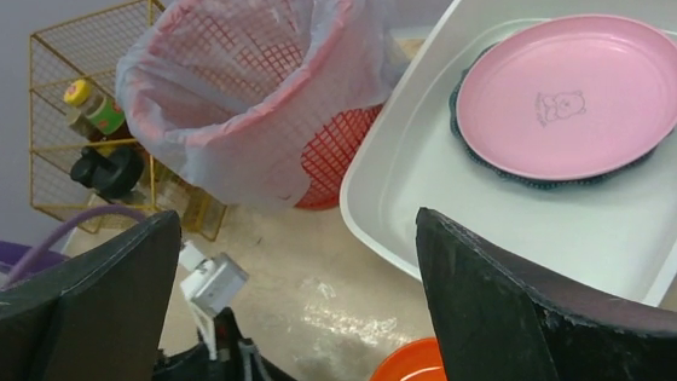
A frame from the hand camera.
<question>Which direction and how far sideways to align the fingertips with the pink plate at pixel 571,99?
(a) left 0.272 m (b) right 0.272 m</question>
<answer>(b)</answer>
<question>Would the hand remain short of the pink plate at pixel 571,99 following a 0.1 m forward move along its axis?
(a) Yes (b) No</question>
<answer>(a)</answer>
